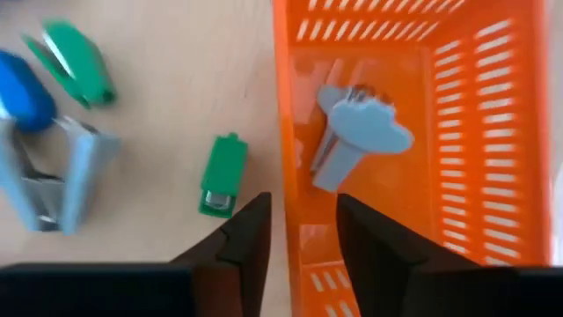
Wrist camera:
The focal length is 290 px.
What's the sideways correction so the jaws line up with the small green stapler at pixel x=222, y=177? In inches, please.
left by 1.6
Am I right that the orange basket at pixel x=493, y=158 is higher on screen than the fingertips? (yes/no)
Yes.
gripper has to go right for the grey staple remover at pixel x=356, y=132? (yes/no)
Yes.
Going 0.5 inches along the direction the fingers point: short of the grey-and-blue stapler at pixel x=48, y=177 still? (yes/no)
Yes.
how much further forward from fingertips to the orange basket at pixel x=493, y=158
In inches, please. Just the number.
1.6
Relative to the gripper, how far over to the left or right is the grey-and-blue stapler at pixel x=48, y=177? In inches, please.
left by 4.9
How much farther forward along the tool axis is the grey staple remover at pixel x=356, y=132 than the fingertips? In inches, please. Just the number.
1.2
